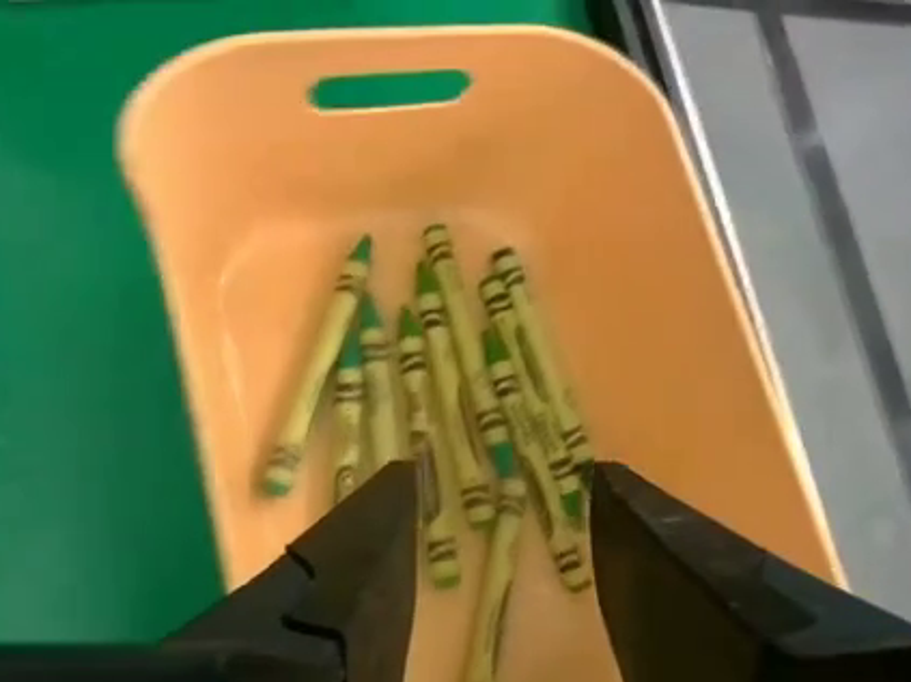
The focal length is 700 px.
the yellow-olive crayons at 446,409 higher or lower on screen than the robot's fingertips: higher
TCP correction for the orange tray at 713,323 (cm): right: 6, up: 0
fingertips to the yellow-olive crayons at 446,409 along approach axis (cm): 11
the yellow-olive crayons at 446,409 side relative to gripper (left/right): left
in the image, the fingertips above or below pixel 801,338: below
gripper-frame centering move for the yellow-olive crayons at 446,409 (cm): left: 1, down: 3
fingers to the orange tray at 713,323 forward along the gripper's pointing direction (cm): 9
